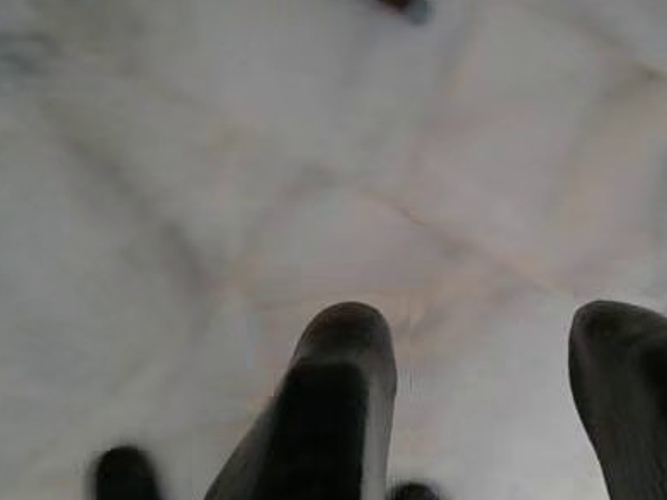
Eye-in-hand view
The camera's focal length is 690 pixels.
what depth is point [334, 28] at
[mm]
814 millimetres
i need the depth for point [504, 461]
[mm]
614 millimetres
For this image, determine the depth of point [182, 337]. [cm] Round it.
71 centimetres
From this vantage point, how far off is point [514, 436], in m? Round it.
0.62 metres
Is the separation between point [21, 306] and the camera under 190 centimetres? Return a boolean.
true
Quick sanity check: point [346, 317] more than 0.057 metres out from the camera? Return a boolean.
true
